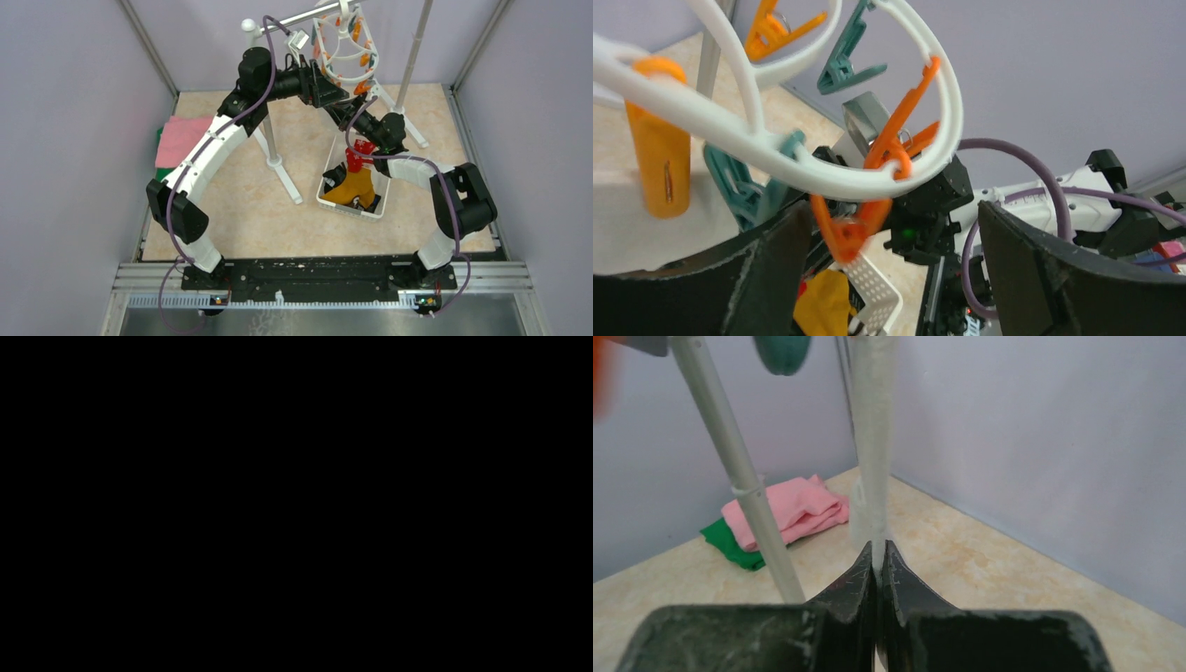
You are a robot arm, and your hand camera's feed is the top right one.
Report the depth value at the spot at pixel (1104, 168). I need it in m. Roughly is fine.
Approx. 0.34 metres
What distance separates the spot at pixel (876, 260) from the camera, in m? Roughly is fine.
Approx. 0.61 metres
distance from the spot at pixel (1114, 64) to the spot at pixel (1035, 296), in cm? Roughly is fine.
Approx. 64 centimetres
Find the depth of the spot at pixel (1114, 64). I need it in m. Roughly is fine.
Approx. 0.56 metres
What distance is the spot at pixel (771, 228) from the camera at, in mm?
Approx. 103 millimetres
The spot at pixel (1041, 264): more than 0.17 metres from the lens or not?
Nope
